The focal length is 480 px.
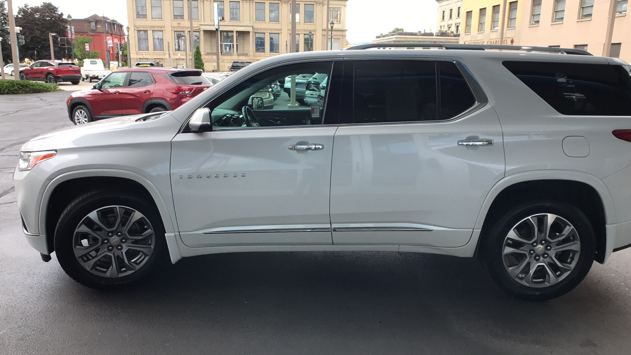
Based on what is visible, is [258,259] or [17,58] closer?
[258,259]

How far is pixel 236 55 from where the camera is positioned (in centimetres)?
7388

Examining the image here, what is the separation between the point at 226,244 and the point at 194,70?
40.0ft

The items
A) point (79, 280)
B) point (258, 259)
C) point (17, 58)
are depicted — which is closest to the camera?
point (79, 280)

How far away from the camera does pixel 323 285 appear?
4.01m

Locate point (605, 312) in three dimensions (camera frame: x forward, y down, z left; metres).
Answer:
(3.59, 1.01, -2.16)

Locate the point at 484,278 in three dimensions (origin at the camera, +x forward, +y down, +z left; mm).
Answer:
(4172, 877, -1461)

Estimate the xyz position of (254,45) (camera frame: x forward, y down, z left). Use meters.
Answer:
(74.75, -20.42, 9.40)

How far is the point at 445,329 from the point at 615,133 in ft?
6.06

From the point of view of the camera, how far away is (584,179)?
3414mm

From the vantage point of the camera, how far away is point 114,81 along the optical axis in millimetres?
14273

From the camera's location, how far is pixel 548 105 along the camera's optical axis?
137 inches

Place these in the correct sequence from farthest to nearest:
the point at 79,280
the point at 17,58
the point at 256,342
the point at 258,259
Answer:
the point at 17,58 → the point at 258,259 → the point at 79,280 → the point at 256,342

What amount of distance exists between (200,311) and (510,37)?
4217 cm

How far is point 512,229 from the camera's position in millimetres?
3582

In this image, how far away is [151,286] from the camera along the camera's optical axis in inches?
156

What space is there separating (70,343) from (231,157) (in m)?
1.60

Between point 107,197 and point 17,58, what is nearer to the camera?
point 107,197

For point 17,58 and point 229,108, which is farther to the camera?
point 17,58

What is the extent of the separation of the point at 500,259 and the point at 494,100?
46.8 inches

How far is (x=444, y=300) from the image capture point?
374 centimetres

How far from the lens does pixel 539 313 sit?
3.56m

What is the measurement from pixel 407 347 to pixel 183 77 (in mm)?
12499
